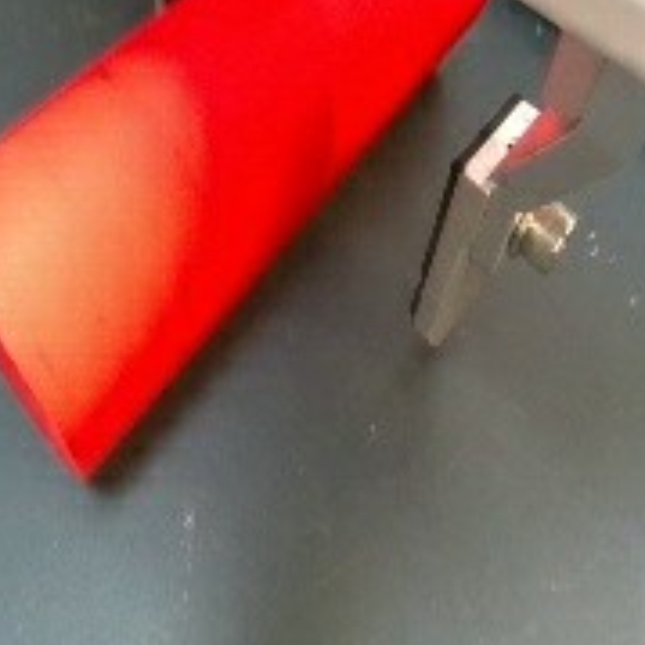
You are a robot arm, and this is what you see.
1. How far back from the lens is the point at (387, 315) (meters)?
In camera coordinates, the point at (387, 315) has a depth of 0.147m.
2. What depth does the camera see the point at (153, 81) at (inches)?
From the viewpoint of this photo, the point at (153, 81) is 4.1in away.
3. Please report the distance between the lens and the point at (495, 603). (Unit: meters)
The estimated depth of the point at (495, 603) from the camera is 0.121m.
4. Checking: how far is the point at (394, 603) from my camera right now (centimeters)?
The depth of the point at (394, 603) is 11.9cm.
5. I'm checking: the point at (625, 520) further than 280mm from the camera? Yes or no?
no
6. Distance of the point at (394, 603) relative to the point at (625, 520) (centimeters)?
Between the point at (625, 520) and the point at (394, 603), the distance is 5.4cm.
